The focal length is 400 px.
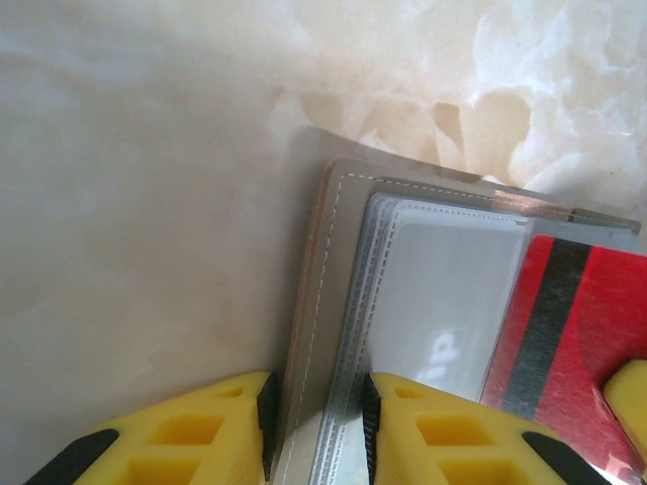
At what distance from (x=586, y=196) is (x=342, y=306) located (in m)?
0.114

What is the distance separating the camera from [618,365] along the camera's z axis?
11.6 cm

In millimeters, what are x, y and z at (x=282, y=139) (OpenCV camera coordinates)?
(-7, -21, 79)

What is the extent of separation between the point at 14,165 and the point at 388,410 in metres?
0.073

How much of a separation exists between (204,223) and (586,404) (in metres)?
0.125

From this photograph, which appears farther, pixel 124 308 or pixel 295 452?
pixel 295 452

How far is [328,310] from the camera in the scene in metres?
0.087

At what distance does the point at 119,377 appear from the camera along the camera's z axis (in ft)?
0.245

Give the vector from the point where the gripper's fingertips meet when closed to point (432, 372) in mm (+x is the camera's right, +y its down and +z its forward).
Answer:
(31, 0, 15)

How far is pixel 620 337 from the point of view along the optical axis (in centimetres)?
11.5

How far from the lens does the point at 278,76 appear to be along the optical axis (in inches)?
2.94

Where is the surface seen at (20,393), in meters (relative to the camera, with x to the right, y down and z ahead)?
(-0.050, 0.025, 0.067)

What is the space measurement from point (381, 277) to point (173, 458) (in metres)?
0.053

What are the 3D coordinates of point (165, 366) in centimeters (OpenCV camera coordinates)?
(-3.0, 2.4, 7.9)

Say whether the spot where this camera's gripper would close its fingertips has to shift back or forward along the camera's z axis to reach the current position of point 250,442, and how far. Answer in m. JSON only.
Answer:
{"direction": "back", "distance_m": 0.025}

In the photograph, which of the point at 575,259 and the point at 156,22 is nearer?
the point at 156,22

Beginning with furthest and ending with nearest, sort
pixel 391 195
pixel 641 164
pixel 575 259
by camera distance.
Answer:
pixel 641 164
pixel 575 259
pixel 391 195

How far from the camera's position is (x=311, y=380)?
89 millimetres

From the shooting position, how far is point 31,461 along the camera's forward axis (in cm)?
7.0

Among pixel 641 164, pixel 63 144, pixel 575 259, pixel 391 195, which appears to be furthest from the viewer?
pixel 641 164

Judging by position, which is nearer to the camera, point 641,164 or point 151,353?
point 151,353

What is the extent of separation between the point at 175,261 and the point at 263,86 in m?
0.036

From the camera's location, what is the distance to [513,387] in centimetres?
12.5

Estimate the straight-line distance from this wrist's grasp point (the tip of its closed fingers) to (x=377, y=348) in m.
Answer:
0.017

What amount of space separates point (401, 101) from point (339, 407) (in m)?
0.073

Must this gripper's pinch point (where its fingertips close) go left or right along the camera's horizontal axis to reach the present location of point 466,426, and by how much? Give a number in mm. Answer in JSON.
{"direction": "right", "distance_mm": 26}

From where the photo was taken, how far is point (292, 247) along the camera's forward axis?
86mm
